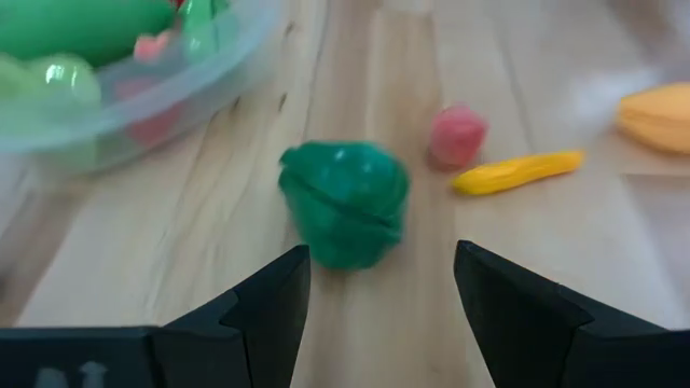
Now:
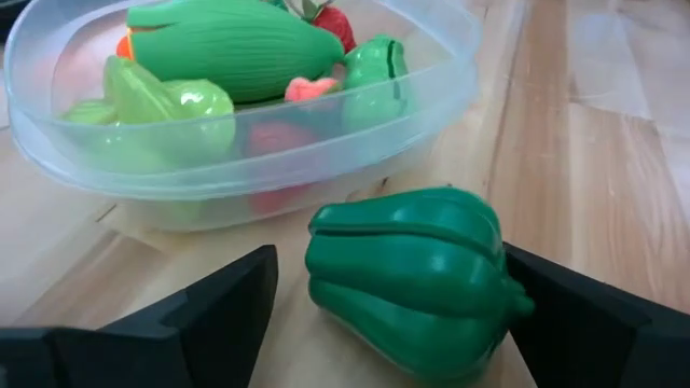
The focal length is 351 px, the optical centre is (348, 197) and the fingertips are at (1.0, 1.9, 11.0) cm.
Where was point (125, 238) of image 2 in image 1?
[44, 195]
